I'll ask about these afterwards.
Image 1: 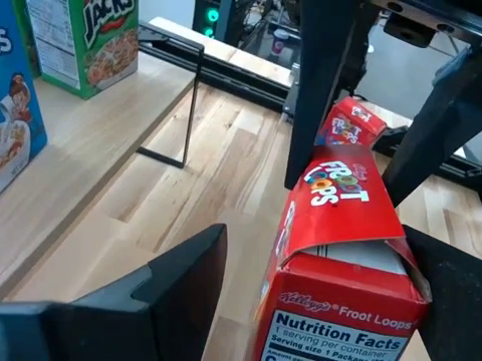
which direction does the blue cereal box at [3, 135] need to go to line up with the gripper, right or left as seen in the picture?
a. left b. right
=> b
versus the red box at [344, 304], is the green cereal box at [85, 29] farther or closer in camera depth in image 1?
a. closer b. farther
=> b
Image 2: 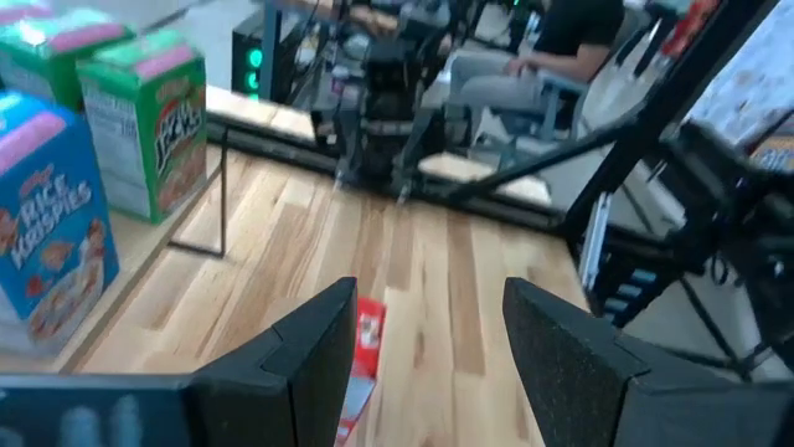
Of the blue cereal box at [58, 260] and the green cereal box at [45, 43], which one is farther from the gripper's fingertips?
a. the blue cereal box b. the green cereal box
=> b
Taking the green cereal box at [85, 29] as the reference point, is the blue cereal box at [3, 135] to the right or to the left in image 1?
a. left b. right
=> a
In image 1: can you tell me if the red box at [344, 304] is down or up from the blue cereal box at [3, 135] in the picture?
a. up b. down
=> b
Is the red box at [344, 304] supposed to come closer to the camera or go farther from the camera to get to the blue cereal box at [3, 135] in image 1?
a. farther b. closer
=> a
